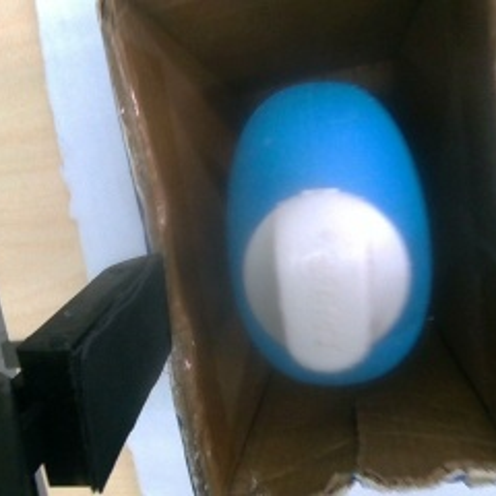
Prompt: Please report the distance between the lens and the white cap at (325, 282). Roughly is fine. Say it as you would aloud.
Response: eight centimetres

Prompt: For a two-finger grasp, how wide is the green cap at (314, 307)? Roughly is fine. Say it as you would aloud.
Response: can't see any green cap

